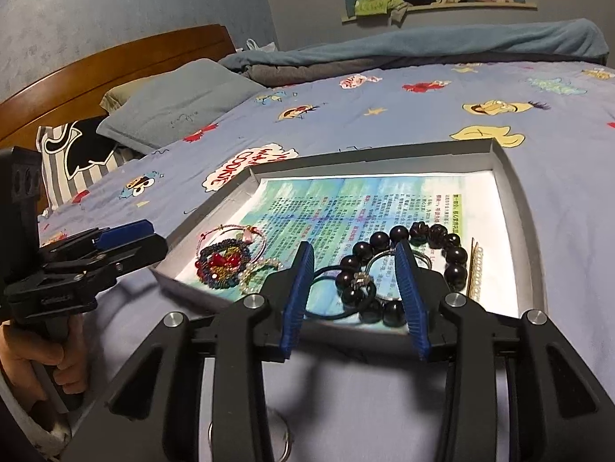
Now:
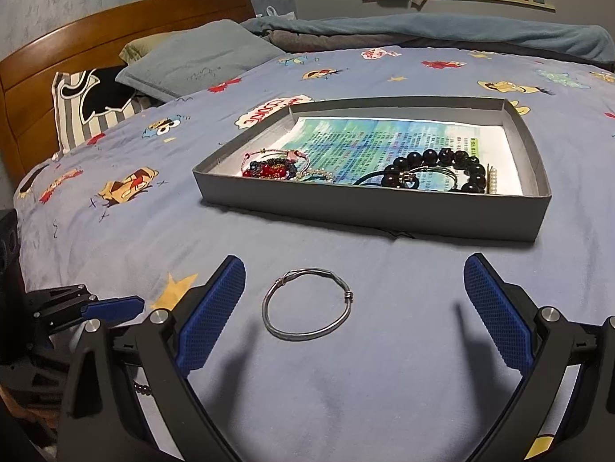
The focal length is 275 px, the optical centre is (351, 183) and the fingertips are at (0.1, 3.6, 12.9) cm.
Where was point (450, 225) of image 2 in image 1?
[410, 356]
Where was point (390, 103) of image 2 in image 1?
[358, 157]
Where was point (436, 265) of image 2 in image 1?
[393, 408]
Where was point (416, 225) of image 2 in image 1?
[371, 349]
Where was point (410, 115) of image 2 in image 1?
[381, 169]
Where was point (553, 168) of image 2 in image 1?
[558, 229]
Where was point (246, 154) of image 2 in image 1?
[202, 234]
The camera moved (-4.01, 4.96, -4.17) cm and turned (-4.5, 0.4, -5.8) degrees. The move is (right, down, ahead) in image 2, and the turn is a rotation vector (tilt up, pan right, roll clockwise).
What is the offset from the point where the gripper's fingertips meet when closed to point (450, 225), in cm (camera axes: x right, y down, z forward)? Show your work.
Same point in image 1: (410, 356)
Lens distortion: too large to triangulate
Depth by eye ≈ 15.7 cm
Right of the camera ≈ 6.0 cm
Down from the camera ≈ 2.5 cm
Offset = (right, down, depth) − fingertips = (6.0, 2.5, 15.7) − (0.1, 3.6, 12.9) = (5.9, -1.1, 2.8) cm
Between the fingers? no
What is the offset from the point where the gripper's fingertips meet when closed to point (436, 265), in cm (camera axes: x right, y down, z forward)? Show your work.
Same point in image 1: (393, 408)
Lens distortion: too large to triangulate
Depth by eye ≈ 14.5 cm
Right of the camera ≈ 4.8 cm
Down from the camera ≈ 4.6 cm
Offset = (right, down, depth) − fingertips = (4.8, 4.6, 14.5) − (0.1, 3.6, 12.9) = (4.7, 1.0, 1.6) cm
Between the fingers? maybe
